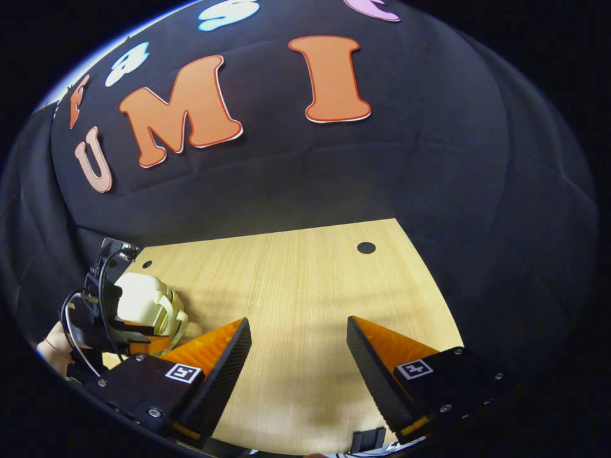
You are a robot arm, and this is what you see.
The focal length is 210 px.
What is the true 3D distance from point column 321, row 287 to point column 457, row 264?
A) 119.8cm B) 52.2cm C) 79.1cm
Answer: B) 52.2cm
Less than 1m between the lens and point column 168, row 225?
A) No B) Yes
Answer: B) Yes
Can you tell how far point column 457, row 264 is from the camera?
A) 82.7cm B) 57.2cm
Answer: B) 57.2cm
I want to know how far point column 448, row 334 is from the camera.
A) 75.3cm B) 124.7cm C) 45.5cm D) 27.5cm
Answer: D) 27.5cm
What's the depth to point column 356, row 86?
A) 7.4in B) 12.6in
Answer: B) 12.6in
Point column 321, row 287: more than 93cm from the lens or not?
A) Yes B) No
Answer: B) No
